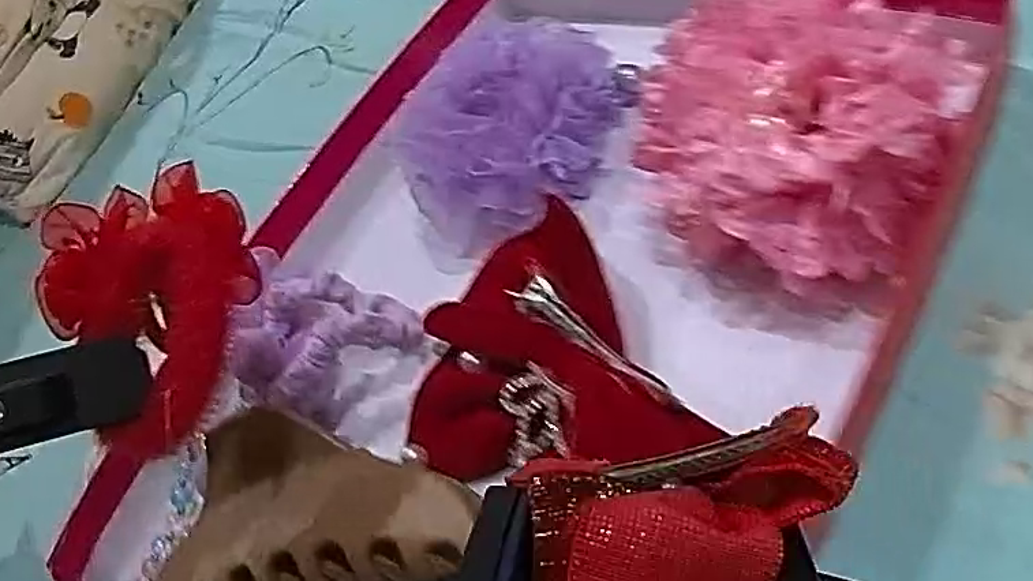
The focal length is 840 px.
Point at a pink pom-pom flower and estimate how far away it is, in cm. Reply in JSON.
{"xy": [804, 152], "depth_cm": 19.2}
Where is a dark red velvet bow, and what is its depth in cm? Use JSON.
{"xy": [531, 370], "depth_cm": 20.5}
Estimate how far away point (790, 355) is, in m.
0.203
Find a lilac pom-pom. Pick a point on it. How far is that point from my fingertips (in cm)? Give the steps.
Where the fingertips would meet: pixel (636, 526), depth: about 12.9 cm
Lilac pom-pom: pixel (517, 117), depth: about 25.3 cm
Forward = object depth - fingertip depth = 25.3 - 12.9 = 12.4 cm
Right of the fingertips: about -3.5 cm
Down from the fingertips: about -9.1 cm
Total distance = sqrt(forward^2 + right^2 + down^2) = sqrt(12.4^2 + (-3.5)^2 + (-9.1)^2) = 15.8 cm
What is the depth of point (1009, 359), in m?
0.183
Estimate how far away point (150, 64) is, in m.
0.503
